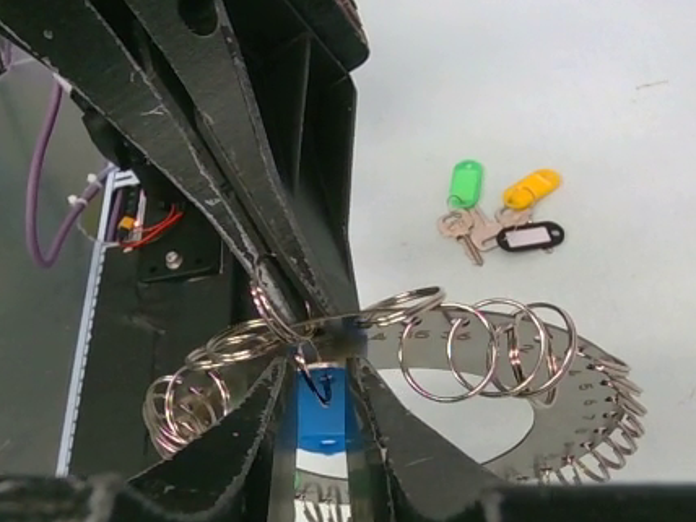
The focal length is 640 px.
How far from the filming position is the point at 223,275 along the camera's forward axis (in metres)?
0.500

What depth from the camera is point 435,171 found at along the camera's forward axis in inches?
20.56

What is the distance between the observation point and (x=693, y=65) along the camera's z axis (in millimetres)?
529

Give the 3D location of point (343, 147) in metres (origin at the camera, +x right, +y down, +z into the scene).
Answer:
(-0.001, -0.032, 0.182)

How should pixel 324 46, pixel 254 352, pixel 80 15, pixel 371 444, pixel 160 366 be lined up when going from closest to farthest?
1. pixel 371 444
2. pixel 80 15
3. pixel 254 352
4. pixel 324 46
5. pixel 160 366

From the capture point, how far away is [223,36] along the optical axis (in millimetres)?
135

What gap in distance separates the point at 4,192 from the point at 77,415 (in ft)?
0.909

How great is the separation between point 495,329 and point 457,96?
1.486 feet

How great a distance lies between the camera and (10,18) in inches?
5.27

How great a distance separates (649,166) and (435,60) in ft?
0.705

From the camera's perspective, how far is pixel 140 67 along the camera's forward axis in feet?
0.461

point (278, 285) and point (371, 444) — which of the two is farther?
point (278, 285)

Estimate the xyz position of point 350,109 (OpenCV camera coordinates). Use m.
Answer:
(0.001, -0.043, 0.186)

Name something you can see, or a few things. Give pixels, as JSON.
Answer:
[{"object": "keyring", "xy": [563, 391]}]

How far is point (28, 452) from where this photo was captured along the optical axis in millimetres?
449

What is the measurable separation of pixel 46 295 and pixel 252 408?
1.596 feet

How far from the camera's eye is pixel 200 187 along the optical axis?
14.7 centimetres

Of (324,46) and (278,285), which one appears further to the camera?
(324,46)
